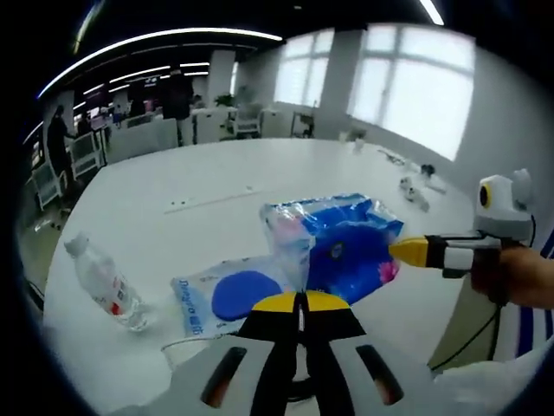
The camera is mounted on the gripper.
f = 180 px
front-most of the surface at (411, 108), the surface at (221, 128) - the surface at (411, 108)
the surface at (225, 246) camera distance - 13.3 inches
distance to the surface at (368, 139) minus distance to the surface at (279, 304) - 86.6 inches
